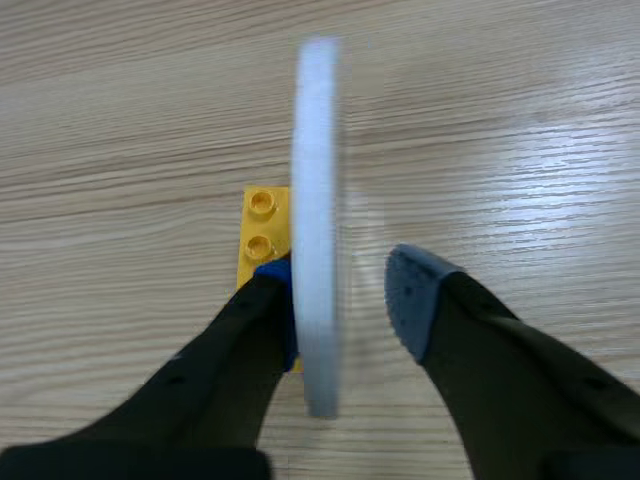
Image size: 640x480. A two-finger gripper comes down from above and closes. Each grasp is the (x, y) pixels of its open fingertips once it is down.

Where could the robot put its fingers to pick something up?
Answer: [[277, 253], [390, 257]]

